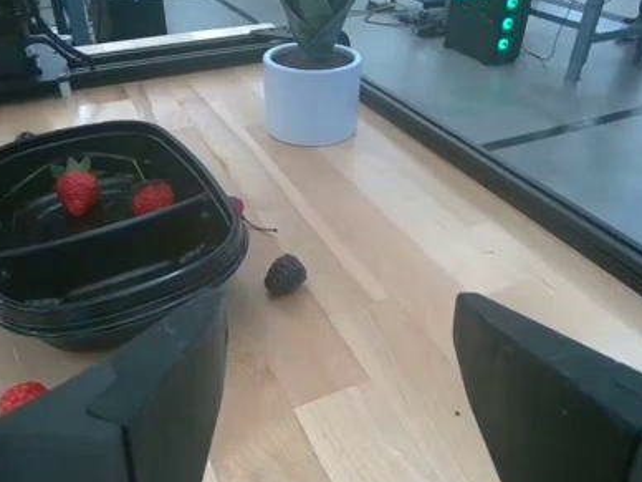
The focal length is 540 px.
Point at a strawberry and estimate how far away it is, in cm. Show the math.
Location: (153, 197)
Opposite edges: (133, 202), (173, 189)
Size in the image = √((173 − 133)² + (202 − 189)²) = 42 px
True size ≈ 3.1 cm
Distance from the camera = focal length × true size ÷ size in the image = 540 × 3.1 ÷ 42 = 39.9 cm
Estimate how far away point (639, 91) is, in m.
2.918
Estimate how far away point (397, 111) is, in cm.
57.0
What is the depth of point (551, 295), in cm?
35.3
